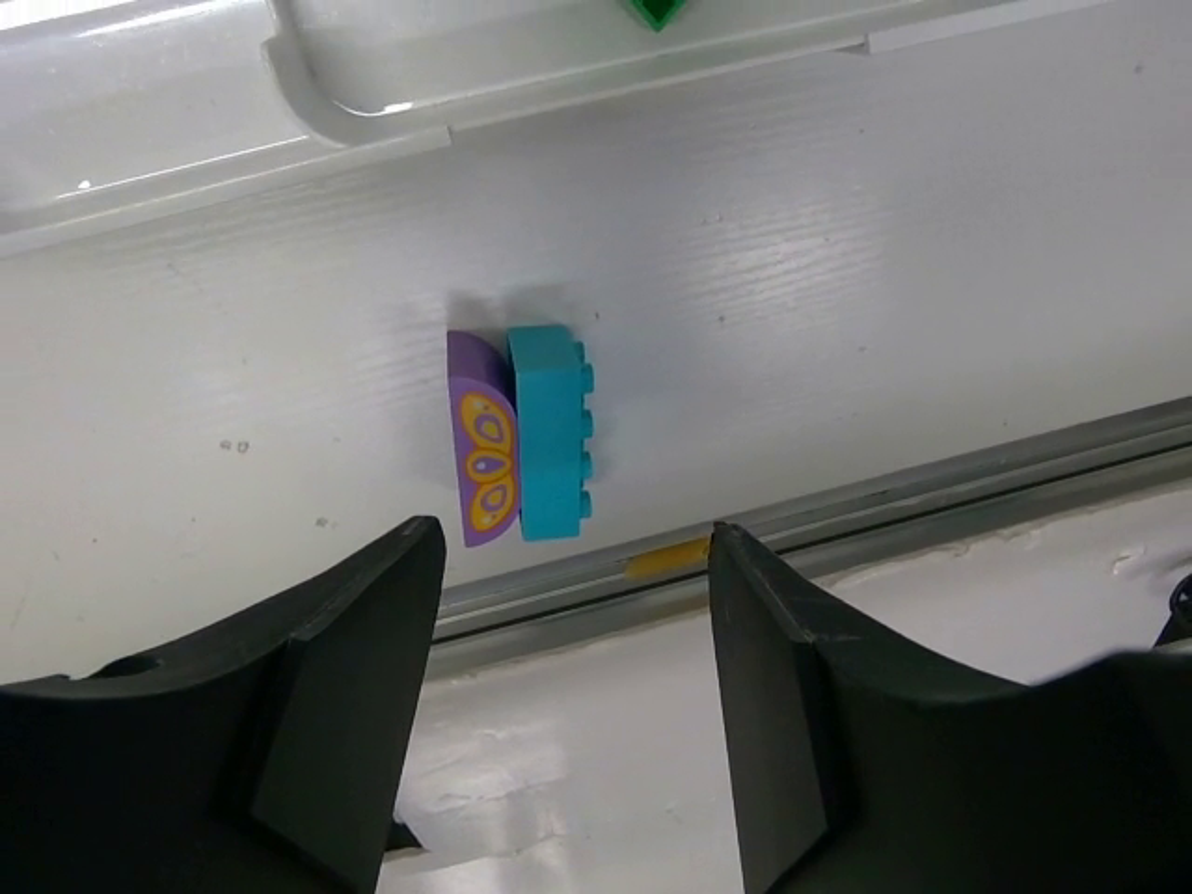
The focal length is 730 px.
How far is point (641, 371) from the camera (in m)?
0.252
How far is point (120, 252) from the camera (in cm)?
20.2
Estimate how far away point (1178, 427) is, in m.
0.312
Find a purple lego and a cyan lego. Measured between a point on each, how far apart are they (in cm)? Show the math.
Purple lego: pixel (477, 371), depth ≈ 21.4 cm
Cyan lego: pixel (552, 377), depth ≈ 21.3 cm
Gap in the image plane ≈ 2.2 cm
Depth gap = 21.4 − 21.3 = 0.1 cm
Total distance = √(gap in the image plane² + depth gap²) = √(2.2² + 0.1²) = 2.2 cm
